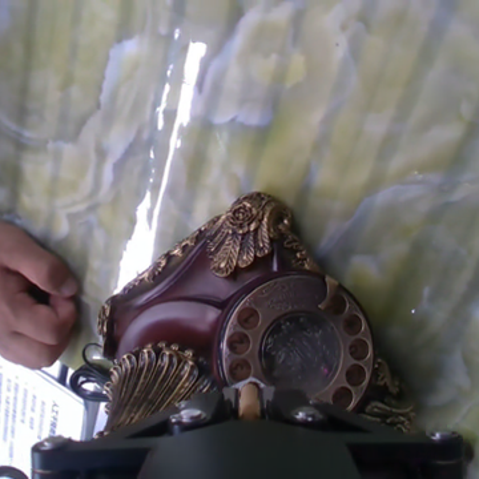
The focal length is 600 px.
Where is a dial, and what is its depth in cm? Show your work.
Position in the image: (298, 349)
Endpoints: (263, 344), (340, 358)
Span in the image = √((340 - 263)² + (358 - 344)²) = 78 px
True span ≈ 4.2 cm
Distance from the camera = focal length · true span / span in the image = 600 · 4.2 / 78 = 32.3 cm
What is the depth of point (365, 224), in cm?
36.5
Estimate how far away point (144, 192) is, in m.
0.434
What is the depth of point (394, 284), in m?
0.368
